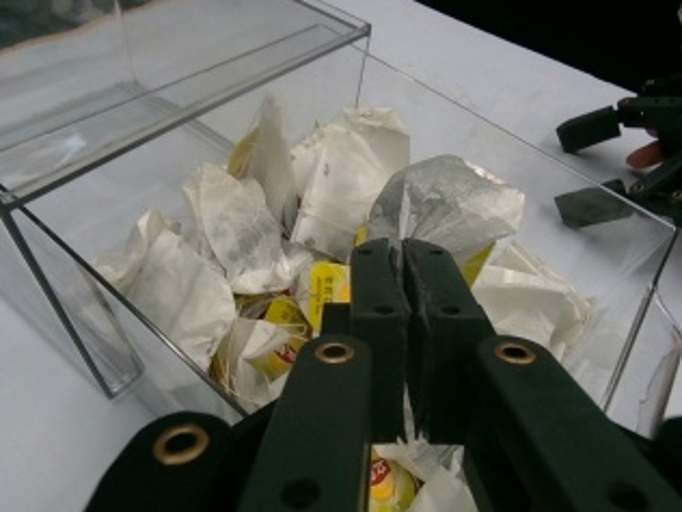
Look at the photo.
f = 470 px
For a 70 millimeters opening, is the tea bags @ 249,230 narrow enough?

yes

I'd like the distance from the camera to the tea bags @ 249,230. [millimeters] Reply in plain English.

The distance between the lens and the tea bags @ 249,230 is 176 millimeters.

